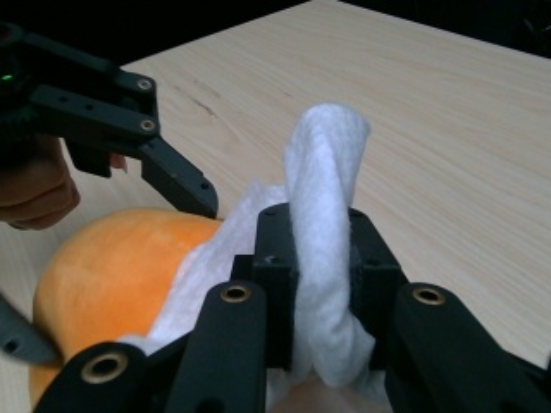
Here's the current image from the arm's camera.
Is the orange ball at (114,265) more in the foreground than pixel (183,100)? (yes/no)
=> yes
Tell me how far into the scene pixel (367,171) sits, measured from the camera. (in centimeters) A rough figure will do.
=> Close to 31 centimeters.
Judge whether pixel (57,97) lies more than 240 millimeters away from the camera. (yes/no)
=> no
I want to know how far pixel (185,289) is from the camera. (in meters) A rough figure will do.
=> Around 0.09 meters.
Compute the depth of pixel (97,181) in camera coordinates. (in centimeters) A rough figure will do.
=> Roughly 33 centimeters.
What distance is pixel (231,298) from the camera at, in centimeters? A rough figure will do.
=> Roughly 7 centimeters from the viewpoint.
